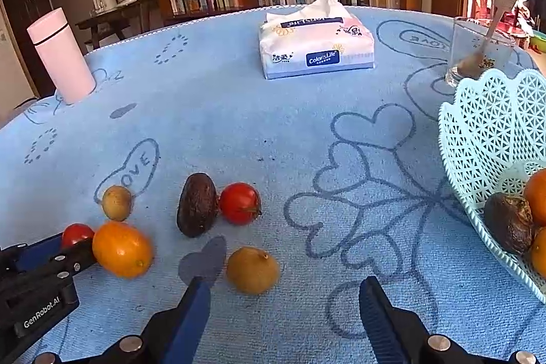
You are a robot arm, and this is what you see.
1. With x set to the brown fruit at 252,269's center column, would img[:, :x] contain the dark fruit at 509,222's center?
no
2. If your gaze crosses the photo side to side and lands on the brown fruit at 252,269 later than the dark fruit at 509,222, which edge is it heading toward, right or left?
left
